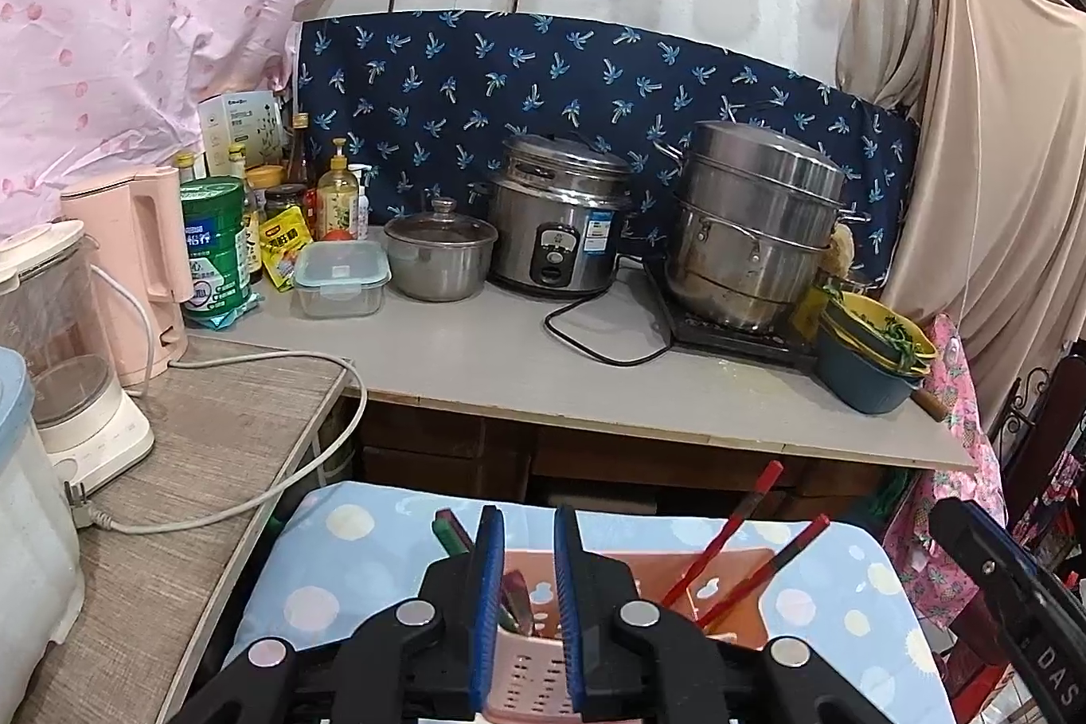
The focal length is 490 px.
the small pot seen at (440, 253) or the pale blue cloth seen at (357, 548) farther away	the small pot
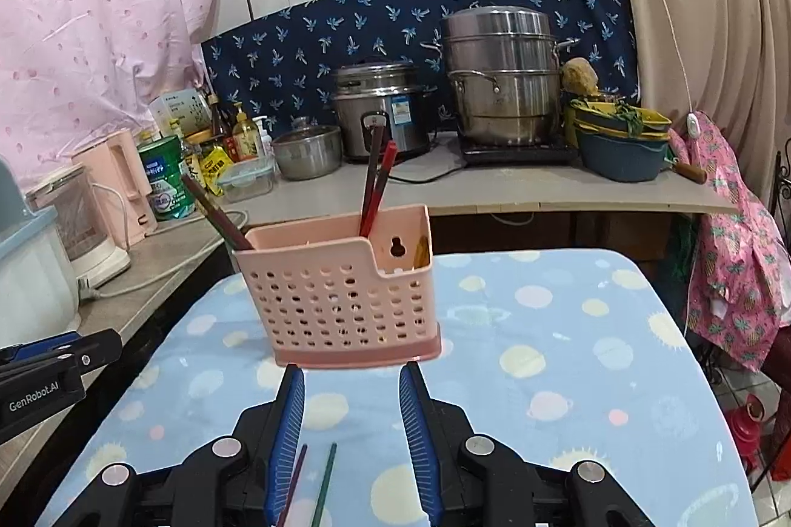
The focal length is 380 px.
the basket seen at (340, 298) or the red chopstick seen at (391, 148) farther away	the basket
